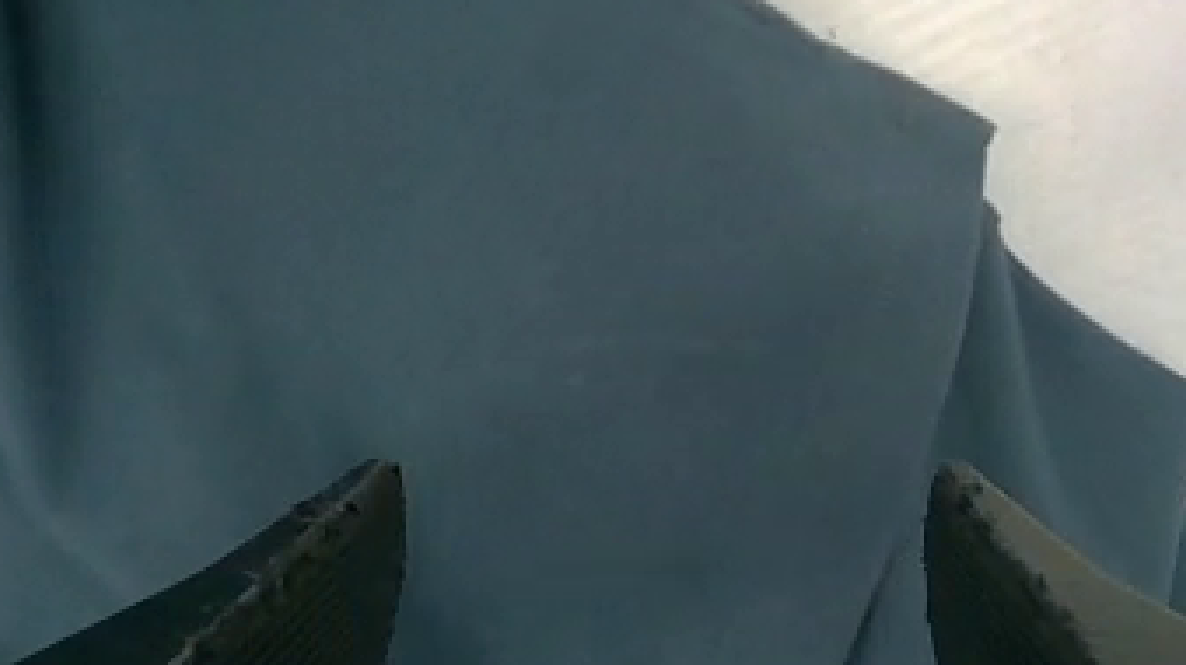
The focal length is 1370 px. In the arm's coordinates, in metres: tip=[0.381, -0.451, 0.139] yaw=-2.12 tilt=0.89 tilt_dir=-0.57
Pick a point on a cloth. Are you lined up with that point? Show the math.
Cloth: pixel (138, 117)
Spot straight below the gripper: (658, 494)
Gap right in the image ≈ -0.096 m
Gap up in the image ≈ 0.068 m
Image right, in the arm's axes = (cos(yaw), sin(yaw)) = (cos(-2.12), sin(-2.12)) = (-0.522, -0.853)
Image up, in the arm's axes = (-sin(yaw), cos(yaw)) = (0.853, -0.522)
Move = gap right * image right + gap up * image up = -0.096 * (-0.522, -0.853) + 0.068 * (0.853, -0.522) = (0.108, 0.046) m
Goal = tip + move = (0.381, -0.451) + (0.108, 0.046) = (0.489, -0.405) m
Length of the move = sqrt(0.108^2 + 0.046^2) = 0.117 m
Lined up (within 0.02 m)? 0.117 >= 0.02, so no
